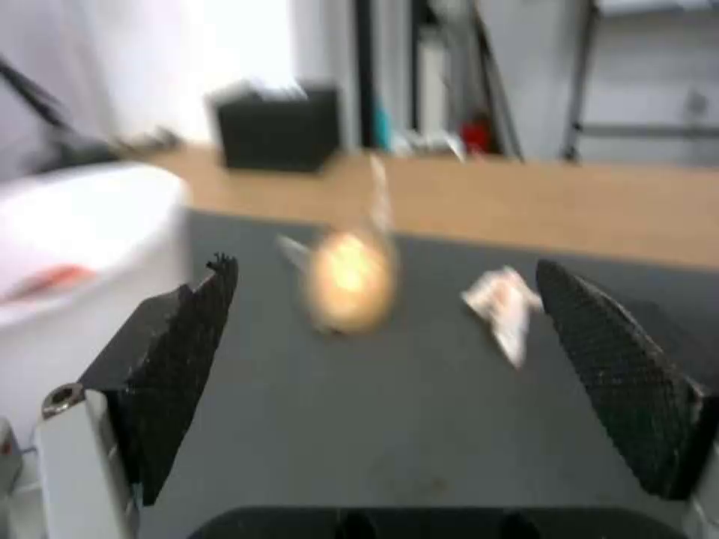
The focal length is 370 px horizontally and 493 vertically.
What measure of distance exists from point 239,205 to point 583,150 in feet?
8.692

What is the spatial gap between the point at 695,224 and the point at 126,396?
0.543 metres

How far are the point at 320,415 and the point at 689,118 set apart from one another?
306.8cm

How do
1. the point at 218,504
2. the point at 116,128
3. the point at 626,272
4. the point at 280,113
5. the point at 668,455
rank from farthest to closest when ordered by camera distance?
the point at 116,128 > the point at 280,113 > the point at 626,272 > the point at 218,504 > the point at 668,455

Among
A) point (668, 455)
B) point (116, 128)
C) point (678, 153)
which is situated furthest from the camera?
point (678, 153)

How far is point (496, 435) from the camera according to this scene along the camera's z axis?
0.793ft

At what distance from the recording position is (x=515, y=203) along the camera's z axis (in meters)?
0.488

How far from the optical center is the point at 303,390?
0.282 meters

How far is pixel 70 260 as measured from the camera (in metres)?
0.387

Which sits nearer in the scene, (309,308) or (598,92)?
(309,308)

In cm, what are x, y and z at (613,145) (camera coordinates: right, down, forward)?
(170.8, -62.9, 244.7)

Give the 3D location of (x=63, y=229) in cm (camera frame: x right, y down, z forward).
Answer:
(-31.2, -3.2, 38.0)

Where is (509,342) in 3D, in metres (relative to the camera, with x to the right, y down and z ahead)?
(0.117, 0.043, 0.286)

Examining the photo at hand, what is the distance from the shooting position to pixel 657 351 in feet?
0.256

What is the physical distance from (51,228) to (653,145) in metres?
3.058

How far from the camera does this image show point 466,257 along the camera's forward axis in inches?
15.72

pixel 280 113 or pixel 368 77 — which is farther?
pixel 368 77

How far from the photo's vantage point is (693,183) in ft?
1.611

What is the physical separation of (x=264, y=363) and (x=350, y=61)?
28.97 inches

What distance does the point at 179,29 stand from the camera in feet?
2.454

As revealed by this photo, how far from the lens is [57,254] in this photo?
0.379 metres

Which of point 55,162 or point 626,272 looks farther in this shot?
point 55,162

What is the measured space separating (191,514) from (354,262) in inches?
7.06
